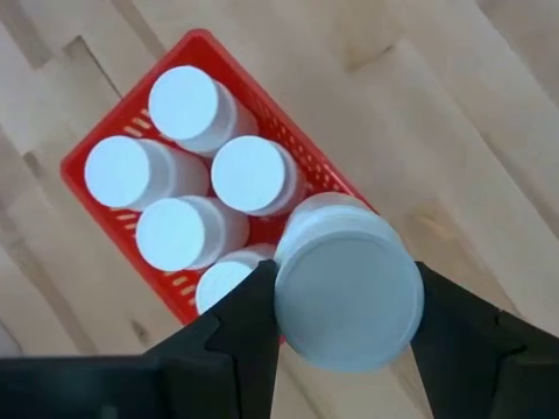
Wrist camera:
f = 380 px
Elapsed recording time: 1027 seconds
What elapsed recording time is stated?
The stated elapsed recording time is 1027 seconds.

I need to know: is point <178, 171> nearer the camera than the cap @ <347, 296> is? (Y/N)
N

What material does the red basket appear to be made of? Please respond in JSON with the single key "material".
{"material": "plastic"}

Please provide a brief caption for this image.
Gripper holding a white bottle above a red basket

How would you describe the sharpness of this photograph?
Slightly soft and blurry

